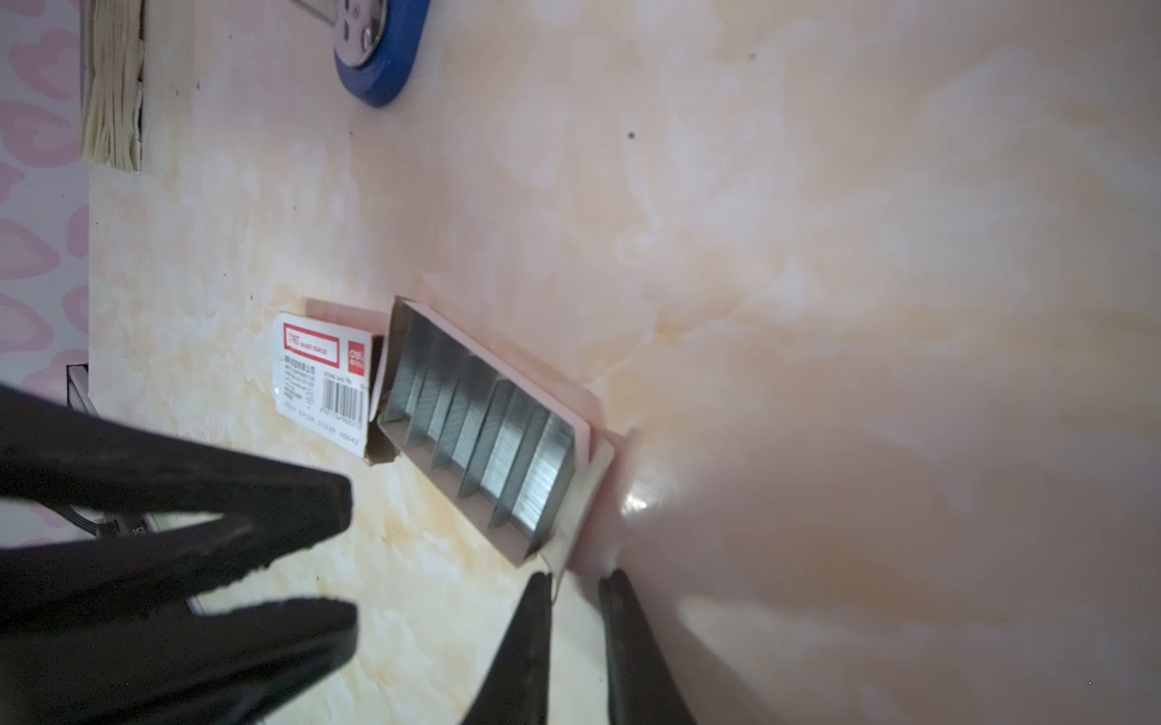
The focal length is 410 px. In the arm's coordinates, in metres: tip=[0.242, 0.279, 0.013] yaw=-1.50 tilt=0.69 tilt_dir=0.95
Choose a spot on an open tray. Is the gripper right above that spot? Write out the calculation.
Open tray: at (587, 432)
Where the gripper would land: (590, 578)
Error right in the image ≈ -0.001 m
Error up in the image ≈ 0.034 m
Image right, in the arm's axes = (cos(yaw), sin(yaw)) = (cos(-1.50), sin(-1.50)) = (0.071, -0.997)
Image up, in the arm's axes = (-sin(yaw), cos(yaw)) = (0.997, 0.071)
Move = error right × image right + error up × image up = -0.001 × (0.071, -0.997) + 0.034 × (0.997, 0.071) = (0.034, 0.003) m
Goal = tip + move = (0.242, 0.279) + (0.034, 0.003) = (0.276, 0.282) m
Length of the move = √(0.034² + 0.003²) = 0.034 m
Lined up (within 0.02 m)? 0.034 ≥ 0.02, so no
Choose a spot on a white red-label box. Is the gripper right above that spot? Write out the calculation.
White red-label box: at (321, 376)
Where the gripper would land: (590, 578)
Error right in the image ≈ -0.106 m
Error up in the image ≈ 0.044 m
Image right, in the arm's axes = (cos(yaw), sin(yaw)) = (cos(-1.50), sin(-1.50)) = (0.071, -0.997)
Image up, in the arm's axes = (-sin(yaw), cos(yaw)) = (0.997, 0.071)
Move = error right × image right + error up × image up = -0.106 × (0.071, -0.997) + 0.044 × (0.997, 0.071) = (0.036, 0.109) m
Goal = tip + move = (0.242, 0.279) + (0.036, 0.109) = (0.278, 0.388) m
Length of the move = √(0.036² + 0.109²) = 0.115 m
Lined up (within 0.02 m)? 0.115 ≥ 0.02, so no
